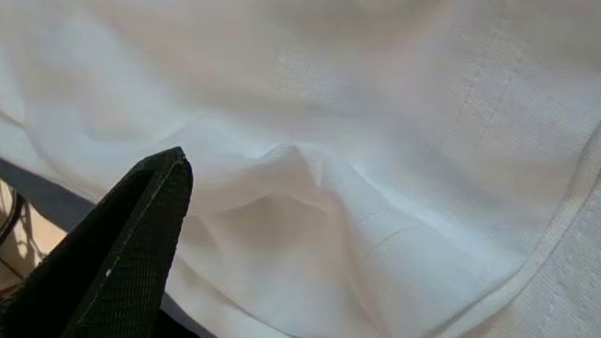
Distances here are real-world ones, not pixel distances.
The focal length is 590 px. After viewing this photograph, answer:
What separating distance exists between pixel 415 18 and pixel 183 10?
6.3 cm

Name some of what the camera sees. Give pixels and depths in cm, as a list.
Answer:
- garment (370, 48): 13.3 cm

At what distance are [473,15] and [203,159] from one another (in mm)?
79

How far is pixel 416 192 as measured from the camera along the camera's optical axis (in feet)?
0.433

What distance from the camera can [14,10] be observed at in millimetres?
203

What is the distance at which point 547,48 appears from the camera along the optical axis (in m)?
0.109

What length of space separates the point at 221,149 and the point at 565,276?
0.297 ft

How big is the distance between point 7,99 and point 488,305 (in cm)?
18.6

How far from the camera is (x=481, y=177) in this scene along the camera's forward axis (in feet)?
0.401

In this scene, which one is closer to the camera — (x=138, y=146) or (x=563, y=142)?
(x=563, y=142)

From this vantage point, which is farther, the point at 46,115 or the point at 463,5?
the point at 46,115

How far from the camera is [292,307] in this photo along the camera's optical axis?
0.167 meters

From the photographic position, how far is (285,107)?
15.0 cm

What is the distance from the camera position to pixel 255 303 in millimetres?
175

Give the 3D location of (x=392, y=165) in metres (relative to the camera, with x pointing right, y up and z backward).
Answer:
(0.022, 0.001, -0.136)

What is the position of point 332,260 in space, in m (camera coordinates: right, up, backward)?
(0.009, -0.024, -0.158)

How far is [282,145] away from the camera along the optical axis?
0.477ft

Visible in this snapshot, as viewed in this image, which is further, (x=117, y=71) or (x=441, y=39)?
(x=117, y=71)
